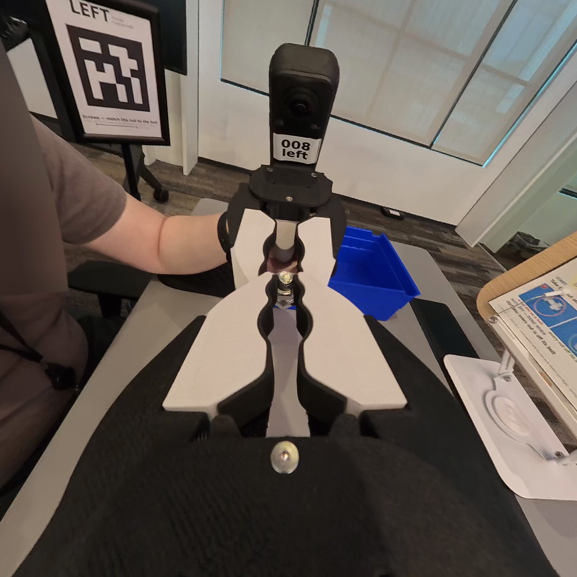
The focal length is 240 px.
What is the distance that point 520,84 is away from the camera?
2.30 metres

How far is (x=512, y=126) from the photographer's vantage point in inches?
99.16

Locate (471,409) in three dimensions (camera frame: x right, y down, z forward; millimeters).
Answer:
(319, 212, 423)

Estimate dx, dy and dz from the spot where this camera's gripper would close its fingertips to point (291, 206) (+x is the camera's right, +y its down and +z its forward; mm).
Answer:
(4, -62, 56)

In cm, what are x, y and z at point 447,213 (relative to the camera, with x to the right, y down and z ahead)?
(205.0, -96.8, 312.4)

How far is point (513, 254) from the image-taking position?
3160 millimetres

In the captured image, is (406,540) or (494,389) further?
(494,389)

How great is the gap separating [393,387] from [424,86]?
3.24 m

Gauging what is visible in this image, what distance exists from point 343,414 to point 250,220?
16.0 cm

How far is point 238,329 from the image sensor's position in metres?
0.09

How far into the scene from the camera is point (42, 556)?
0.04 m

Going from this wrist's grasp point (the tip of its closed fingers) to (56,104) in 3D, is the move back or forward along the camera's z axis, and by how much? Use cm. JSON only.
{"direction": "forward", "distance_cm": 105.8}

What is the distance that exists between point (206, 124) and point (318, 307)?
2.99 metres

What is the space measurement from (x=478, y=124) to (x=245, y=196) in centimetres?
347.0

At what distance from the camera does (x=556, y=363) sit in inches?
12.67

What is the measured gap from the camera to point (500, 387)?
18.48 inches

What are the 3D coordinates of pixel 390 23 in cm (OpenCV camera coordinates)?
(86.0, -222.7, 203.5)

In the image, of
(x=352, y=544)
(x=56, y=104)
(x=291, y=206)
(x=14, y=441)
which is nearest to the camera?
(x=352, y=544)

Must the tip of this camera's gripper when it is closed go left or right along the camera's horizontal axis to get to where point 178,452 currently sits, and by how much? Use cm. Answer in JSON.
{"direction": "left", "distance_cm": 2.2}

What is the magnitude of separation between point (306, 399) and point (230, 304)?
4.9 centimetres

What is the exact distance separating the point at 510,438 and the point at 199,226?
61.5 centimetres

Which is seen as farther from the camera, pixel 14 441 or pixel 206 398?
pixel 14 441

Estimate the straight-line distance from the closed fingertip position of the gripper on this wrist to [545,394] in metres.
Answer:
0.39

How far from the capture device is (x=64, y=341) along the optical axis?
36.4 cm

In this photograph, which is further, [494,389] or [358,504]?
[494,389]

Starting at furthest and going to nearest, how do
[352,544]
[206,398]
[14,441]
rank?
[14,441] → [206,398] → [352,544]

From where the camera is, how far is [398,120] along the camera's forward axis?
2496 mm
